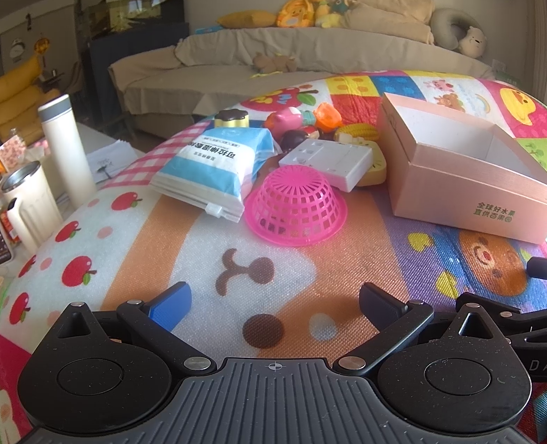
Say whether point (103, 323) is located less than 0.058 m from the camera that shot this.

nope

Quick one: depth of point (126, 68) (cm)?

The camera is 155.1 cm from point (126, 68).

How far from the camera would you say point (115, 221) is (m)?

I'd estimate 0.207 m.

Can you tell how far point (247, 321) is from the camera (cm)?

Approximately 14.3 cm.

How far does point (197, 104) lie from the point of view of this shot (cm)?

Roughly 109.0 cm from the viewpoint.

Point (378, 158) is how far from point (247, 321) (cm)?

18.6 cm

